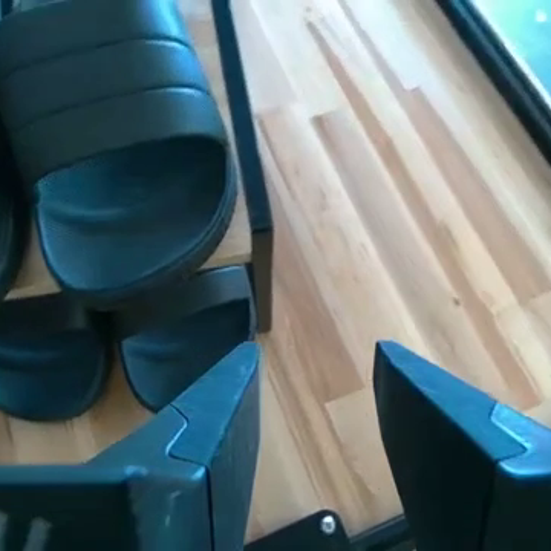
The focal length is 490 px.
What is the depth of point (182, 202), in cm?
23.8
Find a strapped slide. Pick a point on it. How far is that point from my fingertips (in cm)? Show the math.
Where the fingertips would meet: at (324, 360), depth ~ 10.9 cm
Strapped slide: at (103, 89), depth ~ 21.3 cm
Forward = object depth - fingertip depth = 21.3 - 10.9 = 10.4 cm
Right of the fingertips ~ -8.6 cm
Down from the fingertips ~ -10.0 cm
Straight-line distance = sqrt(forward**2 + right**2 + down**2) = sqrt(10.4**2 + (-8.6)**2 + (-10.0)**2) = 16.8 cm
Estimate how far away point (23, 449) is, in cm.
35.1
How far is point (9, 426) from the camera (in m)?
0.356
